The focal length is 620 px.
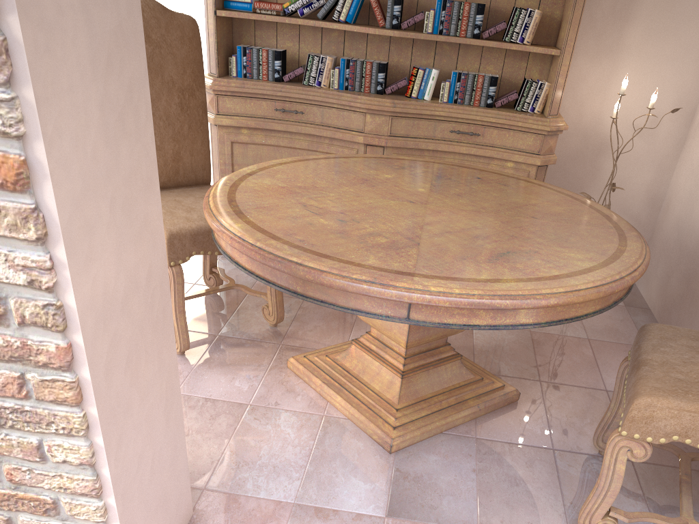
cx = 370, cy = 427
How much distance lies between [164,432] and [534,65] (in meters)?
2.86

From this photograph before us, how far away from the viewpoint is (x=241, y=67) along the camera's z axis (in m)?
3.24

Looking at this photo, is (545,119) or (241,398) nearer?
(241,398)

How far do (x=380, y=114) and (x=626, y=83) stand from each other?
3.90ft

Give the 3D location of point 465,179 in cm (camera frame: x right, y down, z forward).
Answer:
(38, -101, 251)

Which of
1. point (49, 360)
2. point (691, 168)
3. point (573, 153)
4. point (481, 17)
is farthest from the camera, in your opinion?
point (573, 153)

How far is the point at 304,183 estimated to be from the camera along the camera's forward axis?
7.33 ft

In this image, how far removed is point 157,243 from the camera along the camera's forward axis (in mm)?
1347

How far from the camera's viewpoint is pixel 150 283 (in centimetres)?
134

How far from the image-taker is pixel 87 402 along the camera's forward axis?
118 centimetres

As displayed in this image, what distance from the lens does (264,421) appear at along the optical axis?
7.50 feet

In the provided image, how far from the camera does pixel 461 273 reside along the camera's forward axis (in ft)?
5.44

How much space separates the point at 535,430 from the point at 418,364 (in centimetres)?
52

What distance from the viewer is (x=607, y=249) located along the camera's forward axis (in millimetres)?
1942

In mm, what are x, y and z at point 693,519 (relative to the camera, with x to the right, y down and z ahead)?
(969, 277, 1857)

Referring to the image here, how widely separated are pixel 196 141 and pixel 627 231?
1827 millimetres

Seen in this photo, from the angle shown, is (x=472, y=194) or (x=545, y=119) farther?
(x=545, y=119)

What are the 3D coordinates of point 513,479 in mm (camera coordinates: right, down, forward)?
(497, 181, 2147)

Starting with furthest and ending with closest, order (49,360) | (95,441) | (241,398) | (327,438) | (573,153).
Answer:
1. (573,153)
2. (241,398)
3. (327,438)
4. (95,441)
5. (49,360)

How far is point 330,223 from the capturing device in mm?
1900

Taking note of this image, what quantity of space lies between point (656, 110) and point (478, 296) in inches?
99.3

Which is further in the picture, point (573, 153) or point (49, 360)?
point (573, 153)

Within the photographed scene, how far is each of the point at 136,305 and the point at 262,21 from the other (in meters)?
2.71
